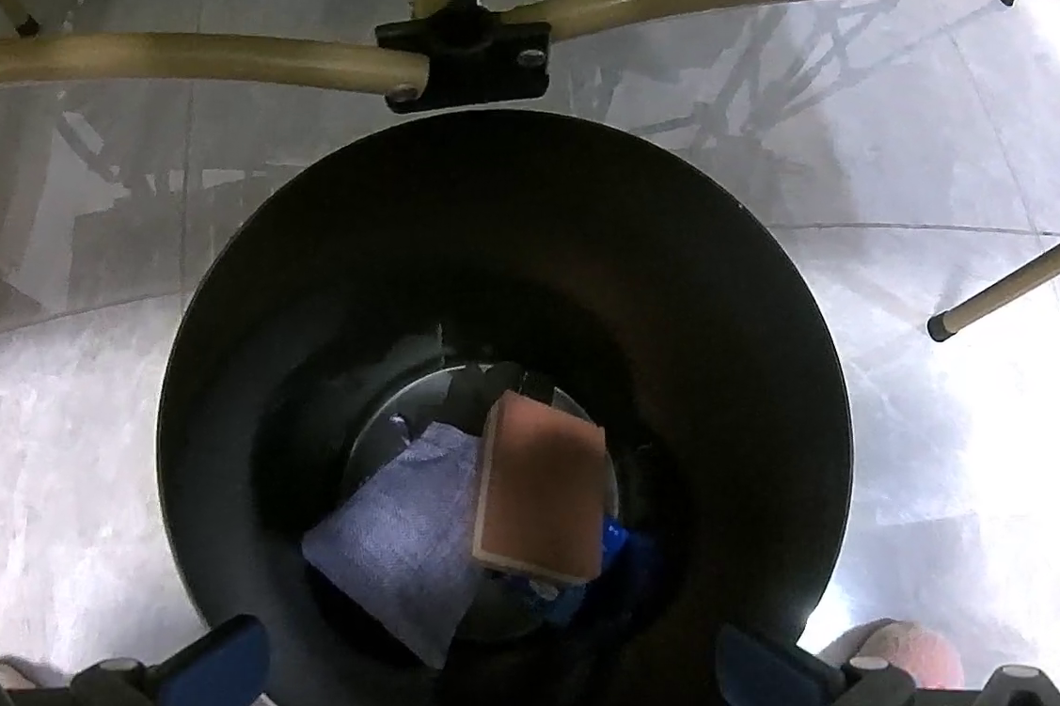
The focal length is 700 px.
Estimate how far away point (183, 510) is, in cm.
20.2
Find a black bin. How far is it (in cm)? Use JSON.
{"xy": [218, 349], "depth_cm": 22.2}
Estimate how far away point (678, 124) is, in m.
0.53
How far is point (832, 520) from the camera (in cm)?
20.6
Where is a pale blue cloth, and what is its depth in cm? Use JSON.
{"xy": [397, 537], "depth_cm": 36.3}
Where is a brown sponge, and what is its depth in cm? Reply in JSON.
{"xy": [543, 494], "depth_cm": 40.5}
